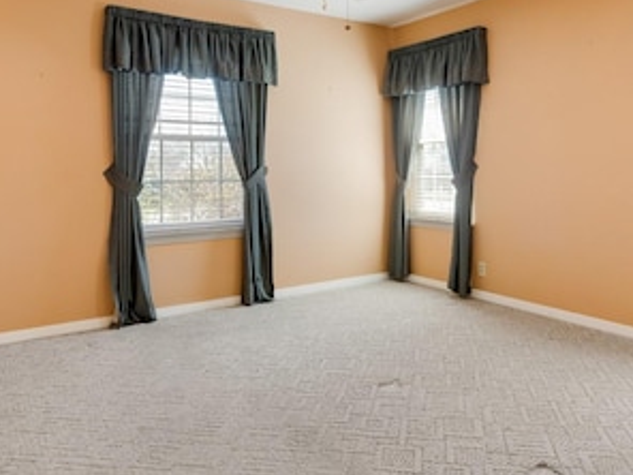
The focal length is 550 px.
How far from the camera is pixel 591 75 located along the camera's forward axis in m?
3.64

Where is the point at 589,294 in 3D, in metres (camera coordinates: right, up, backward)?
(2.01, -0.40, -3.89)

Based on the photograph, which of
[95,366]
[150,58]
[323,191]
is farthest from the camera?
[323,191]

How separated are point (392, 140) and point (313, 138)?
900 mm

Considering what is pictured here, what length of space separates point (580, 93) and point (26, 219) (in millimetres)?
4059

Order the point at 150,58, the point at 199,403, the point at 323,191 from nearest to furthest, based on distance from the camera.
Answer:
the point at 199,403 → the point at 150,58 → the point at 323,191

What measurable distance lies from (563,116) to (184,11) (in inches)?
124

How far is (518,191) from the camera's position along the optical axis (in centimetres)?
433

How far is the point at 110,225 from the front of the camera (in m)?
4.34

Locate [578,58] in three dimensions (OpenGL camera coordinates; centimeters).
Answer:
(194, 132, -371)

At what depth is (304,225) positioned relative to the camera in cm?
519

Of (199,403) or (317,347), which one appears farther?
(317,347)

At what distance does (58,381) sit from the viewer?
3358mm

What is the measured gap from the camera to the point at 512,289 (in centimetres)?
451

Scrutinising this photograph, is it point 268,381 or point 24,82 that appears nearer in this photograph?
point 268,381

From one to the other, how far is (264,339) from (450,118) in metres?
2.51

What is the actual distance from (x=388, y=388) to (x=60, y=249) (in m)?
2.60

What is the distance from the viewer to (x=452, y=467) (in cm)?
227

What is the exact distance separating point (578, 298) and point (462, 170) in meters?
1.45

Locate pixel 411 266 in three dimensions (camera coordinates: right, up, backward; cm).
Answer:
(100, -27, -558)

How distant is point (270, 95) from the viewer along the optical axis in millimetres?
4871

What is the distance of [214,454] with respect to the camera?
249 cm

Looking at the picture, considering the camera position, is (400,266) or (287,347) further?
(400,266)
